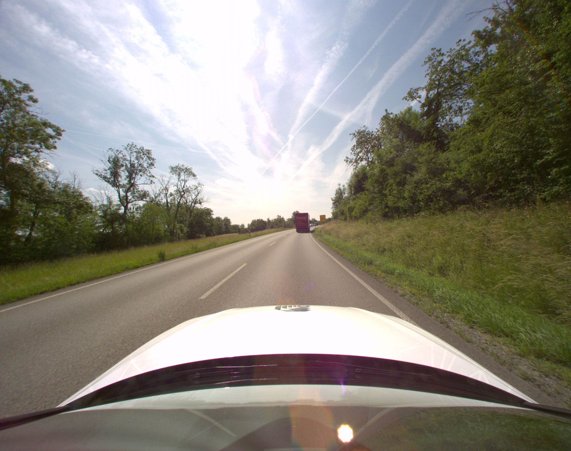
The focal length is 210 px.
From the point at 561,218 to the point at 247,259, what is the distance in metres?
9.80

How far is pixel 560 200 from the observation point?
17.8 feet

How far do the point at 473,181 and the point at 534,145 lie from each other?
2.26m

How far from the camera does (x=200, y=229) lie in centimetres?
6045

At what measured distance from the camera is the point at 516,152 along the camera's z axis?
23.3 feet

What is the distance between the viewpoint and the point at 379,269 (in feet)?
24.0

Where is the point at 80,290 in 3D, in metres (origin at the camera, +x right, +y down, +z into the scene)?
(-5.43, 1.71, 5.56)

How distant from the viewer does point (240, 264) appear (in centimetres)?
849

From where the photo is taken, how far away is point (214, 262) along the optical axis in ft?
29.9

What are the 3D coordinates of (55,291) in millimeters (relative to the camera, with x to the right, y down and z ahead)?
(-5989, 1706, 5464)

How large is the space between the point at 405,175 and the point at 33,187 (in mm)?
32185

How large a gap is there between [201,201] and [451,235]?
65.9 m

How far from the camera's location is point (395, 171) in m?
16.3

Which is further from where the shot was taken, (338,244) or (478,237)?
(338,244)

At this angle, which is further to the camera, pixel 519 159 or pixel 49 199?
pixel 49 199

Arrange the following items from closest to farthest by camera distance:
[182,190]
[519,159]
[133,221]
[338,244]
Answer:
1. [519,159]
2. [338,244]
3. [133,221]
4. [182,190]

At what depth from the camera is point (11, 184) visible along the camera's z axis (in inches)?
806

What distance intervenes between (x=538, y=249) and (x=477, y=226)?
84.0 inches

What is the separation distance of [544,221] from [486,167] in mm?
4373

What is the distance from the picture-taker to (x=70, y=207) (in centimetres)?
2245

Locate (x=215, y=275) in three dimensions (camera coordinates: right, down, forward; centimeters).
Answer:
(-229, 159, 667)

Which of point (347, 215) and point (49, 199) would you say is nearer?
point (49, 199)

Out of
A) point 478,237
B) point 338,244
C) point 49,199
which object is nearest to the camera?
point 478,237
